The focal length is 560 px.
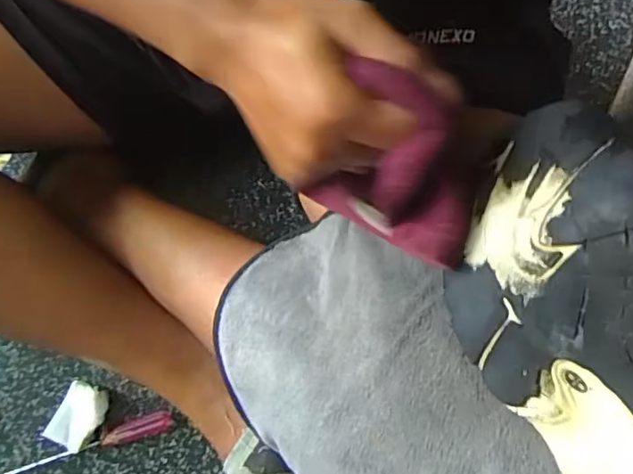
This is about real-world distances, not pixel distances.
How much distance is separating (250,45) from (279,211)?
271 mm

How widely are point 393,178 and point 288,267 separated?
147 mm

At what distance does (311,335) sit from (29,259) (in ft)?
0.755

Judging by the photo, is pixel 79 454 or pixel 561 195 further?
pixel 79 454

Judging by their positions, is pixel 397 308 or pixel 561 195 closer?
pixel 561 195

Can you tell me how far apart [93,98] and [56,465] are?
0.315 m

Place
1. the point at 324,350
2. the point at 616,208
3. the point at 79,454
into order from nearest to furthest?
the point at 616,208 < the point at 324,350 < the point at 79,454

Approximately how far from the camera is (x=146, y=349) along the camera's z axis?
439 millimetres

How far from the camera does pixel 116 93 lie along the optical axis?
418mm

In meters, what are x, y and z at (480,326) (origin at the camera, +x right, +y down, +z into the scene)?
(0.073, 0.040, 0.250)

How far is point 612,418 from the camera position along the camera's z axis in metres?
0.204

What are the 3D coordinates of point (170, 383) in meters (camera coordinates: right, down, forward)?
(-0.111, 0.112, 0.441)

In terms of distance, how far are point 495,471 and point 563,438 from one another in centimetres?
3.6

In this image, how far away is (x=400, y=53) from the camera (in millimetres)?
254

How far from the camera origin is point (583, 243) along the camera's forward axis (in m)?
0.218

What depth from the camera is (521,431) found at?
0.786 ft

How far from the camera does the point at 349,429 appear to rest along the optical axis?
0.928ft

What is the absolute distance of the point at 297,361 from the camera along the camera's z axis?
32.2cm

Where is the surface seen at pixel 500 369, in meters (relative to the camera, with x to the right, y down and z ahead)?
(0.079, 0.056, 0.239)

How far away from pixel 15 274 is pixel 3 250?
0.064 feet

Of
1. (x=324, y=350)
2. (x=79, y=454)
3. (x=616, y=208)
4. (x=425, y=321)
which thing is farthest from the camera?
(x=79, y=454)

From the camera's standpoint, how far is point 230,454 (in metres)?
0.449
